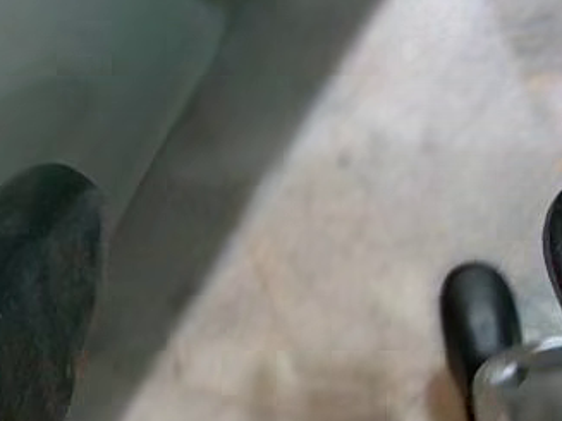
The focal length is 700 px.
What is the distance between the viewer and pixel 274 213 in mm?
674

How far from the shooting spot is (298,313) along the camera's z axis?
681mm

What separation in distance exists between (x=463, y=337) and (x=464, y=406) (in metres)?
0.068

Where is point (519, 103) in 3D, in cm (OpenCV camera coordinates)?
(21.3, -9.5, 62.6)

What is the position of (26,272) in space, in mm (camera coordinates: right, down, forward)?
(-27, 6, 75)

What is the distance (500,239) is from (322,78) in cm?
22.0

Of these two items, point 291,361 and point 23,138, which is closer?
point 23,138

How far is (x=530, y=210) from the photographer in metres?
0.634

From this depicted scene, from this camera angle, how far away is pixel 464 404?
2.173 feet

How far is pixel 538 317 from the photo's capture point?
2.108 feet

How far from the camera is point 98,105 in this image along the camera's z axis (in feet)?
1.017

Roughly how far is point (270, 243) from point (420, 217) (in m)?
0.142

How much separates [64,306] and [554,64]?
612mm

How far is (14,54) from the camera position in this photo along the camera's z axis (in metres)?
0.273

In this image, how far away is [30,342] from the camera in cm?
7.5

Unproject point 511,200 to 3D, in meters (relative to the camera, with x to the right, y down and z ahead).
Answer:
(0.207, -0.010, 0.636)

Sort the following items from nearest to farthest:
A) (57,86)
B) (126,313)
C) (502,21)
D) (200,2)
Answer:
1. (57,86)
2. (200,2)
3. (502,21)
4. (126,313)

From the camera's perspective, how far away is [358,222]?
0.662 m

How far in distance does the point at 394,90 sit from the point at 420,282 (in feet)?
0.587

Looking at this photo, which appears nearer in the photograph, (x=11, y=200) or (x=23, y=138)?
(x=11, y=200)

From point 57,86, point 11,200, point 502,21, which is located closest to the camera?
point 11,200

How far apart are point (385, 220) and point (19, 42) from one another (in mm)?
440

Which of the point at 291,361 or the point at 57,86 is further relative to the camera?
the point at 291,361
